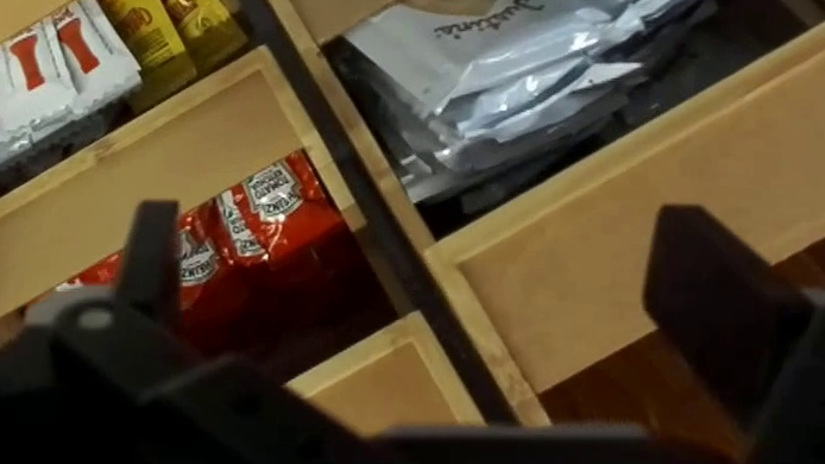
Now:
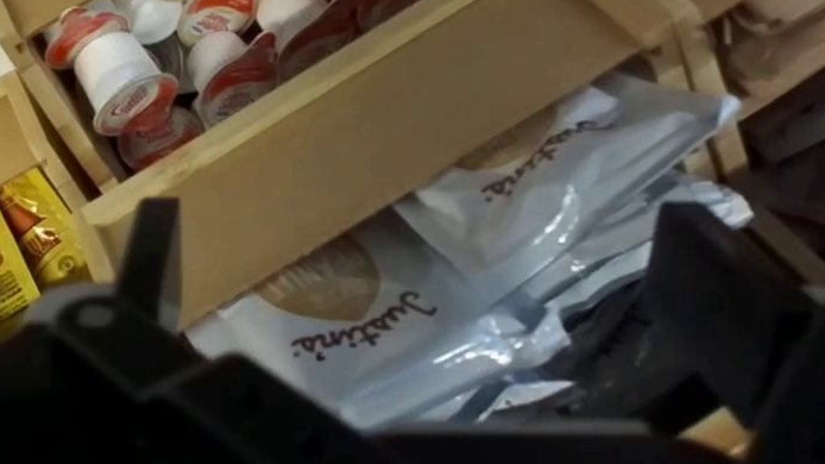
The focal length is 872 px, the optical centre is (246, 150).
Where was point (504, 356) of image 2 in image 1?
[593, 37]
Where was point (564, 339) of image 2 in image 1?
[639, 25]
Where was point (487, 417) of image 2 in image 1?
[571, 92]
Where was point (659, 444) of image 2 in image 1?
on the gripper
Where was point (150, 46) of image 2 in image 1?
out of view
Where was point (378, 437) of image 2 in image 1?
on the gripper
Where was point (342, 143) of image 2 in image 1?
out of view
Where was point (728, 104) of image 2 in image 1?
out of view
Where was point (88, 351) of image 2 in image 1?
on the gripper
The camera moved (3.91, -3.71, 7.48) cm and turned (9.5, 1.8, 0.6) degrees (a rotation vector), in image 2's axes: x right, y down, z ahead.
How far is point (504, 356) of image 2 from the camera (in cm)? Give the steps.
Same point in image 1: (593, 37)
Lens distortion: small
With the camera's turn undone = (593, 37) rotated by (-9.5, -1.8, -0.6) degrees = (559, 179)
Disparity in y = 179 - 356 = -177 px
Pixels from centre = 179 - 150 = 29 px
Depth = (focal length · move down - pixels from centre · move ahead) / disparity = (872 · (-3.71) - 29 · 7.48) / (-177) = (-3235.12 - 216.92) / (-177) = -3452.04 / (-177) = 19.5 cm
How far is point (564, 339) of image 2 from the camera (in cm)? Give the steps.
Same point in image 1: (639, 25)
Lens distortion: small
With the camera's turn undone = (639, 25) rotated by (-9.5, -1.8, -0.6) degrees = (602, 167)
Disparity in y = 167 - 339 = -172 px
Pixels from centre = 167 - 150 = 17 px
Depth = (focal length · move down - pixels from centre · move ahead) / disparity = (872 · (-3.71) - 17 · 7.48) / (-172) = (-3235.12 - 127.16) / (-172) = -3362.28 / (-172) = 19.5 cm
